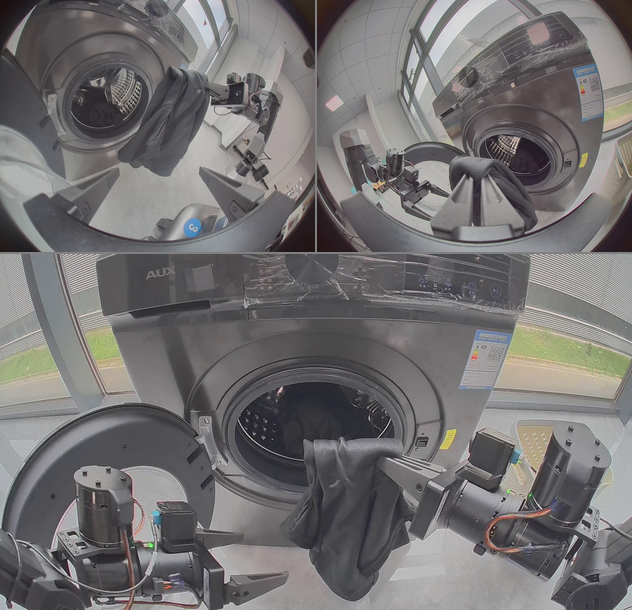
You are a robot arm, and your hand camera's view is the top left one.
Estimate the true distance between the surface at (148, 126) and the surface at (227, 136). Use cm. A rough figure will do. Around 216 centimetres, point to point.
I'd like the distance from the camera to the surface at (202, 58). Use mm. Approximately 1425 millimetres.
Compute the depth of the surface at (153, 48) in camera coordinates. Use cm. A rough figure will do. Roughly 20 centimetres.
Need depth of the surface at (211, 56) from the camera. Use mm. That's 1359 millimetres.
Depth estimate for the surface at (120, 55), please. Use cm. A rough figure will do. Approximately 17 centimetres.
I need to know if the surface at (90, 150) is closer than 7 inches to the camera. No.
